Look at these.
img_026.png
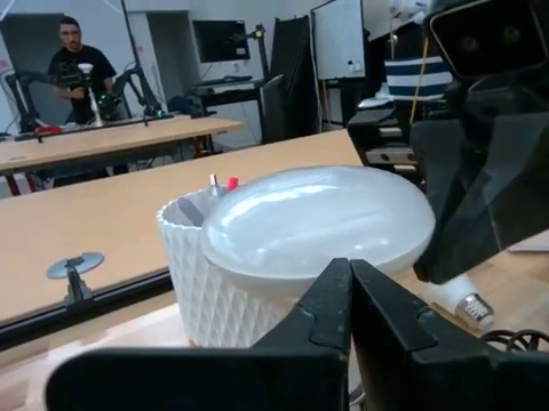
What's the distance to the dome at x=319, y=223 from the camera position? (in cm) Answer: 13.5 centimeters
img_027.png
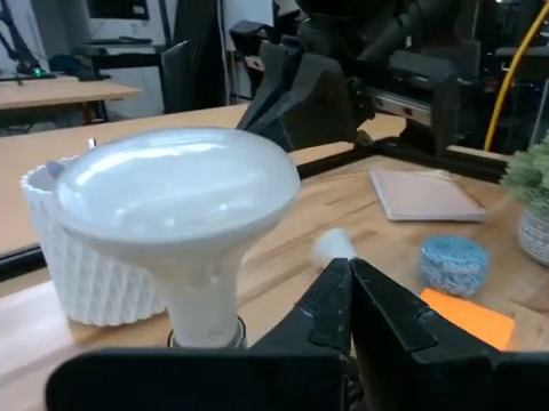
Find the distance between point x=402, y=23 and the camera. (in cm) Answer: 23.0 centimeters
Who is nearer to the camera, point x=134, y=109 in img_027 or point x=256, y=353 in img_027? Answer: point x=256, y=353 in img_027
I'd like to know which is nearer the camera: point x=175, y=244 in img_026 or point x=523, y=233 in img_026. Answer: point x=523, y=233 in img_026
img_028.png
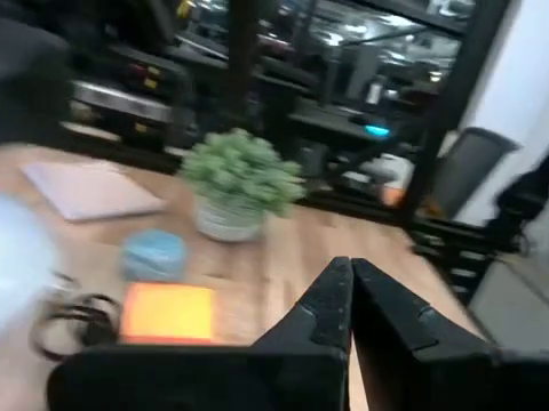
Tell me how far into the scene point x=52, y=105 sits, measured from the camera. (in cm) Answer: 19.2 centimeters
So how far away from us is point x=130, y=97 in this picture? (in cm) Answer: 21.2 centimeters
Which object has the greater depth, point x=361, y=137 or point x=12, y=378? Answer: point x=361, y=137
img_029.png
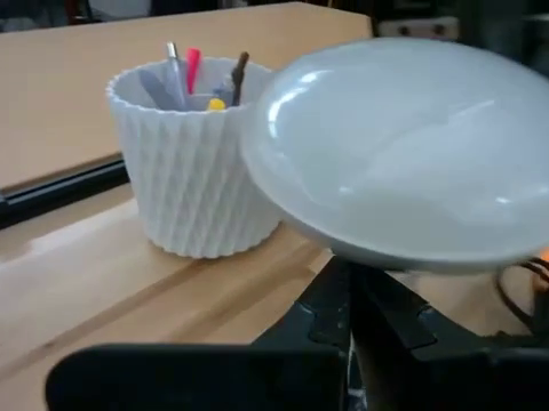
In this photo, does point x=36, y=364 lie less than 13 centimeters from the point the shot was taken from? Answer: no
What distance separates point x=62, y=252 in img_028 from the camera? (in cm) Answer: 40.6 centimeters
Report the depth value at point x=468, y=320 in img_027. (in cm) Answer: 29.0 centimeters
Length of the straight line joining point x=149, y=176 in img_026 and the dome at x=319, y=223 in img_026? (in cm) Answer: 99.8 centimeters
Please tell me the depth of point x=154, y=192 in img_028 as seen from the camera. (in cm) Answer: 60.4 centimeters
